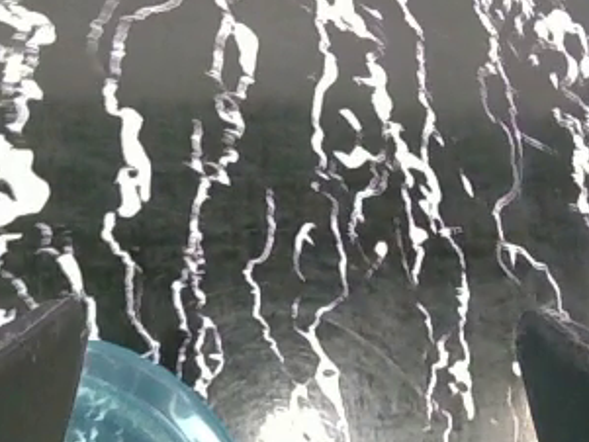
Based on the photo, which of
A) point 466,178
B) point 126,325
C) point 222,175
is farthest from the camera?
point 466,178

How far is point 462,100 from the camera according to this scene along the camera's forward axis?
40.5 centimetres

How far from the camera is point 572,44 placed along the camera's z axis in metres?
0.43

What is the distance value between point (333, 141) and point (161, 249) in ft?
0.33

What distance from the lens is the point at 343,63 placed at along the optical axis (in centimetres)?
39.4

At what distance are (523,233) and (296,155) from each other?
0.411 ft

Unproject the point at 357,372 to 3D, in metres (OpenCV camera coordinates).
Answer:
(0.030, 0.071, 0.358)

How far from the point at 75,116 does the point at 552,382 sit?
0.929 ft

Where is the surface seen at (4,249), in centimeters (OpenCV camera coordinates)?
(-12.7, 1.2, 33.8)

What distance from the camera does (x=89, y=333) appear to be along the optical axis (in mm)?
337

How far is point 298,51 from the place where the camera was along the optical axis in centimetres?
39.1

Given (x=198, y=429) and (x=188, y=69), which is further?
(x=188, y=69)

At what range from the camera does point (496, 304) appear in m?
0.38

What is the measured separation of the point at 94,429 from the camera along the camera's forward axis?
1.076 feet

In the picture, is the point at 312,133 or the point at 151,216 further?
the point at 312,133

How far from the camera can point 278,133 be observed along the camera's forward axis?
378 mm

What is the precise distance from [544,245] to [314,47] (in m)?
0.16

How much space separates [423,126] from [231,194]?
4.25 inches

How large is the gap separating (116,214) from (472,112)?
7.55 inches

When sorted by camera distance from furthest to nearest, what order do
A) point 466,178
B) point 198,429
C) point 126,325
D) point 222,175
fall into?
point 466,178
point 222,175
point 126,325
point 198,429

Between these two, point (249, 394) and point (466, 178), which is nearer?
point (249, 394)

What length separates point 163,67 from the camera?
14.70 inches

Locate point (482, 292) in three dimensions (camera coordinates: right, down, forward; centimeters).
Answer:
(9.4, 3.6, 38.1)
